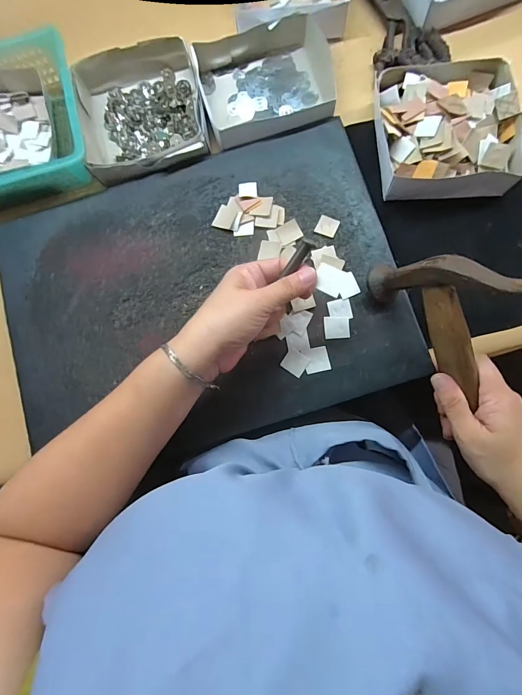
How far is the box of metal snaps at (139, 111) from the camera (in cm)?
39.7
